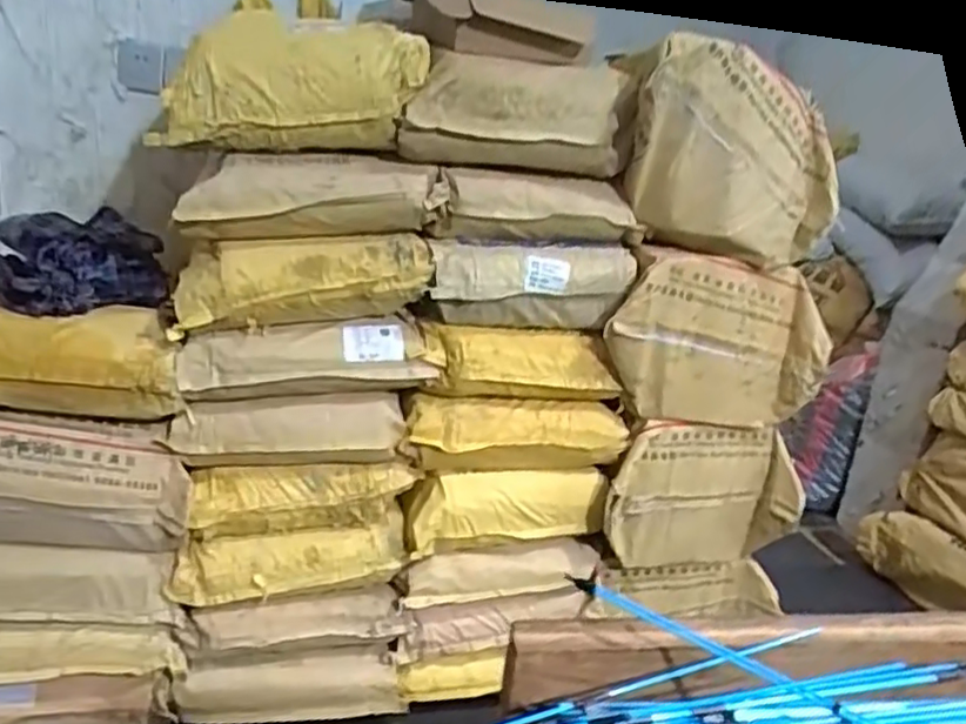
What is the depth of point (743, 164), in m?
1.273
